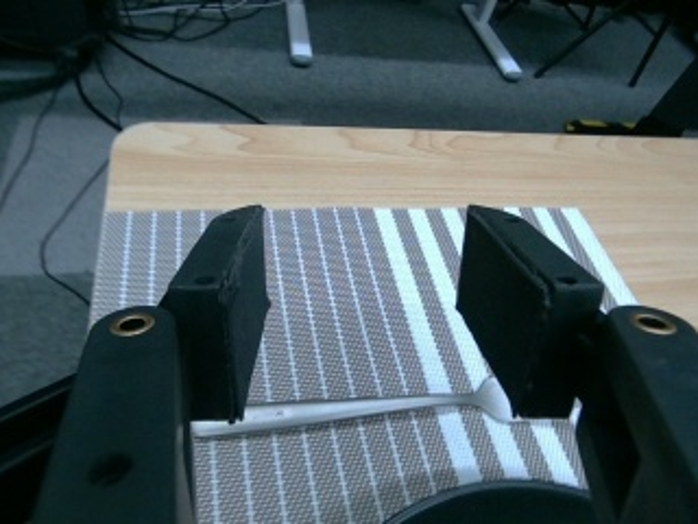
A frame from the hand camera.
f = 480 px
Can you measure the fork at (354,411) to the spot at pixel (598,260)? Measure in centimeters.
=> approximately 19.5 centimetres
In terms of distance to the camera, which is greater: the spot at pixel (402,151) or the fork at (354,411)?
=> the spot at pixel (402,151)
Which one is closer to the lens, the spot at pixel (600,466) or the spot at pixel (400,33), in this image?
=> the spot at pixel (600,466)
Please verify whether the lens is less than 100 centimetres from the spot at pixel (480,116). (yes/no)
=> no
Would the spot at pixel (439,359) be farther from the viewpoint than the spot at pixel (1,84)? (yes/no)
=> no
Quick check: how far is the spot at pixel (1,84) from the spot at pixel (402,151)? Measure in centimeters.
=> approximately 142.1 centimetres
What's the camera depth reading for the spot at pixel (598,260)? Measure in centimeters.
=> approximately 30.5 centimetres
